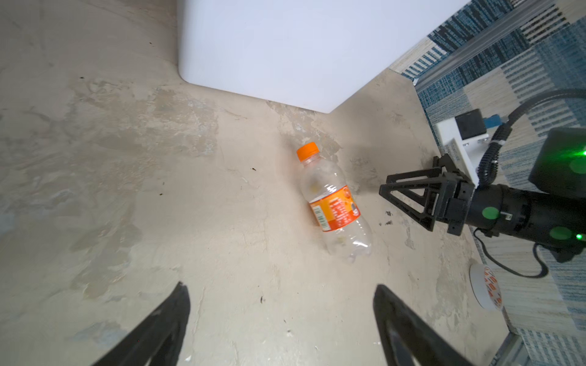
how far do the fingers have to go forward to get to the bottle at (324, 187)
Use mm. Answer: ~168 mm.
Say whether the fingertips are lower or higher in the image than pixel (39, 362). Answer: Higher.
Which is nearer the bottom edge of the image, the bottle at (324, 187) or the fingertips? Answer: The fingertips.
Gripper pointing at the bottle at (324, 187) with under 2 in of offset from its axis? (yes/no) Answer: No.
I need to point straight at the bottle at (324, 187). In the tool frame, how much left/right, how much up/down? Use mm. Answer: Right by 58 mm and down by 41 mm.
